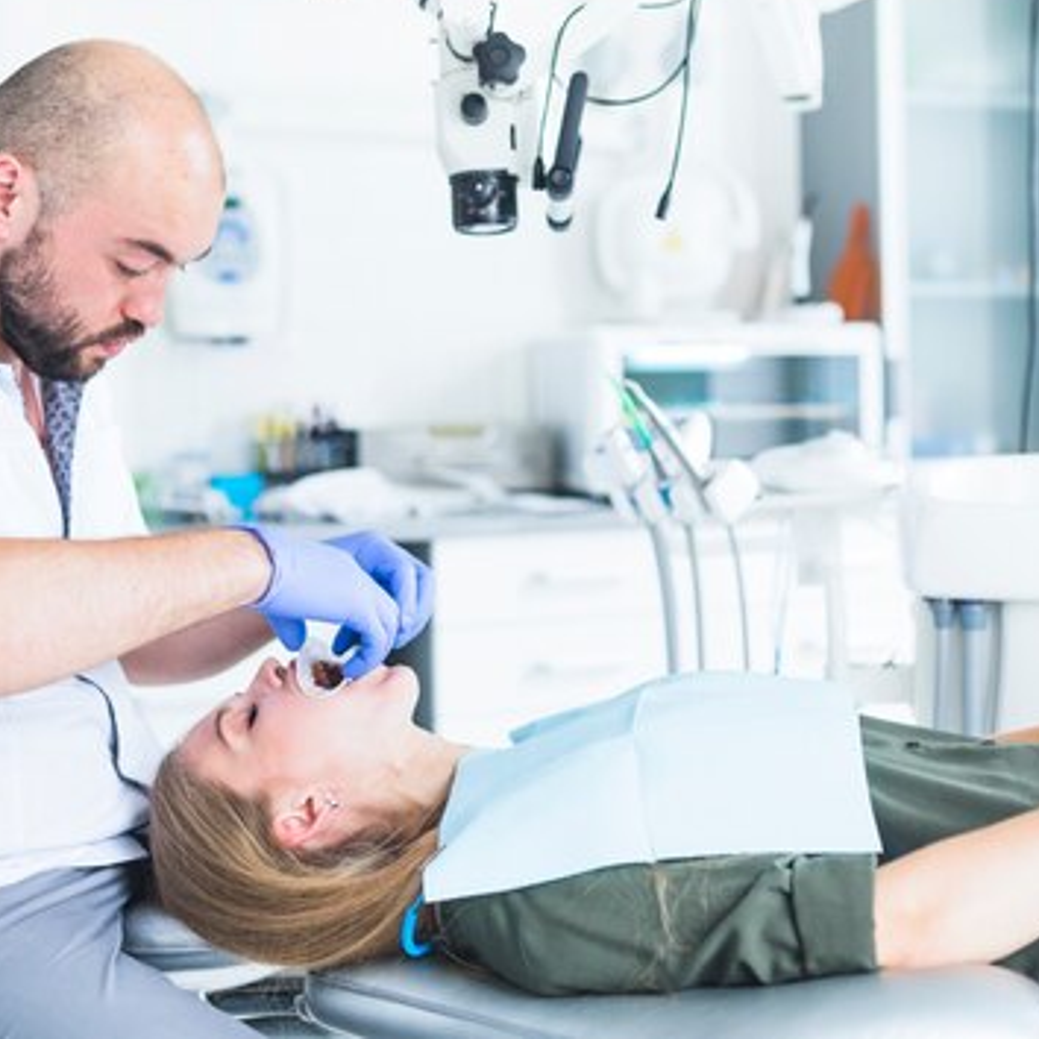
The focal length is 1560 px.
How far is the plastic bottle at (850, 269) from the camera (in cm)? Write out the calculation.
Opposite edges: (854, 204), (853, 321)
Real size ≈ 25.5 cm
Apparent size = sqrt((854 - 853)^2 + (321 - 204)^2) = 117 px
Depth = focal length * real size / apparent size = 1560 * 25.5 / 117 = 340.0 cm
